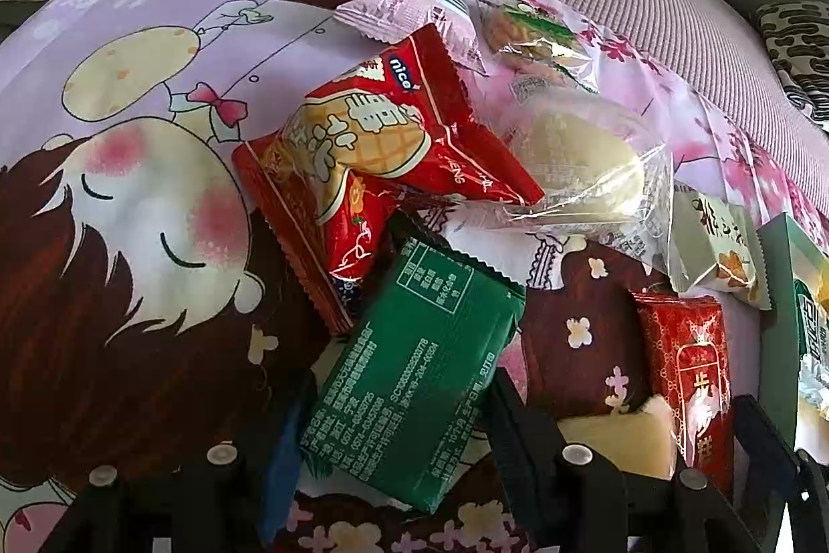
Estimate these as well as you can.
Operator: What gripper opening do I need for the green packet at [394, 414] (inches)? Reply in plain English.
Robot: The true width of the green packet at [394, 414] is 1.5in.
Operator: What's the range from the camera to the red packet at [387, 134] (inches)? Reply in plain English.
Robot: In camera coordinates, the red packet at [387, 134] has a depth of 3.8in.
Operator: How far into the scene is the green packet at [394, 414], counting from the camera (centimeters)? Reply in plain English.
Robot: Measured from the camera, the green packet at [394, 414] is 10.0cm away.
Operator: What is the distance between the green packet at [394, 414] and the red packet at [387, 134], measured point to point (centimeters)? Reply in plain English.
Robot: The distance of the green packet at [394, 414] from the red packet at [387, 134] is about 7.0cm.
